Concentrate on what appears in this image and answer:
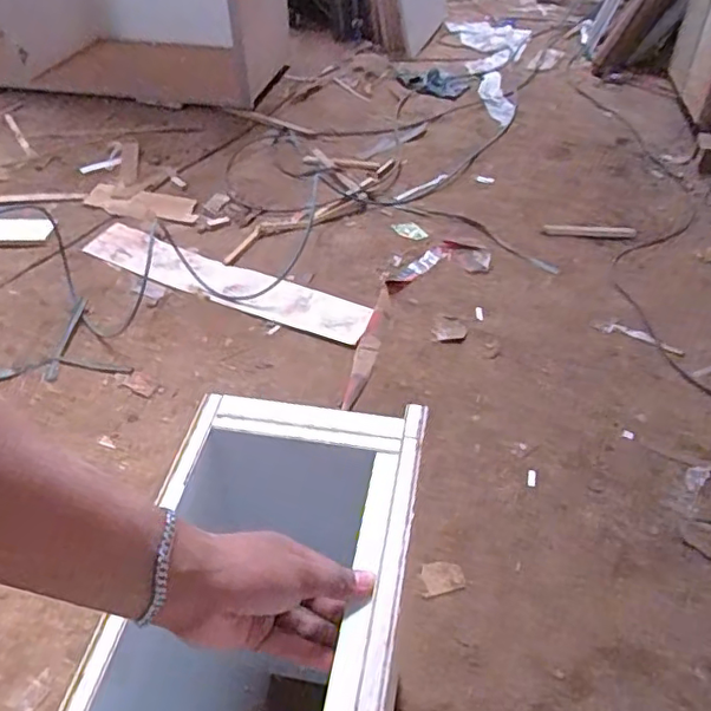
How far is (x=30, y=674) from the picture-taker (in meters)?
0.99

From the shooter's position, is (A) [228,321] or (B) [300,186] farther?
(B) [300,186]

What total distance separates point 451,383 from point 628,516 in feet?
1.47

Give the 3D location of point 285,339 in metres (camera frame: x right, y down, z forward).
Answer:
(-0.171, -0.039, 1.595)

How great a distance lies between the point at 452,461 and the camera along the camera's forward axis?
130.6cm

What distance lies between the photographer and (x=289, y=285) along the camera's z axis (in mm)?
1747

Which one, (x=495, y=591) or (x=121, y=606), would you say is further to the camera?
(x=495, y=591)

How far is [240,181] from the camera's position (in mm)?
2165

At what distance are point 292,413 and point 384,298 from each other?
3.674 ft

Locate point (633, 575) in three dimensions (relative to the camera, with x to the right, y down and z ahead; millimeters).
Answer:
(486, 385, 1146)

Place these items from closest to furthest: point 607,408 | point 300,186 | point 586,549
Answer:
point 586,549 → point 607,408 → point 300,186

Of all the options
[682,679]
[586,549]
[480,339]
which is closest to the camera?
[682,679]

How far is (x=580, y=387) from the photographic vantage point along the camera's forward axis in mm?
1456

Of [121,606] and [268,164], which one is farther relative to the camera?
[268,164]

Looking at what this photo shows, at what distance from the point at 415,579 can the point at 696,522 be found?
56.2 cm

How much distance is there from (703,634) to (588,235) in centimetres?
119.5

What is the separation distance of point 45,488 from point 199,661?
2.570 feet

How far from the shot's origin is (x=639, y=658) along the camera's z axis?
40.50 inches

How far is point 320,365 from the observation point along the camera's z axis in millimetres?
1498

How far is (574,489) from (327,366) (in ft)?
1.91

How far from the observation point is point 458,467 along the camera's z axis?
1295 mm

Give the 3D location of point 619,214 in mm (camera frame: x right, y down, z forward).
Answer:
(807, -432, 2008)

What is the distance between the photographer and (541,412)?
1.40m
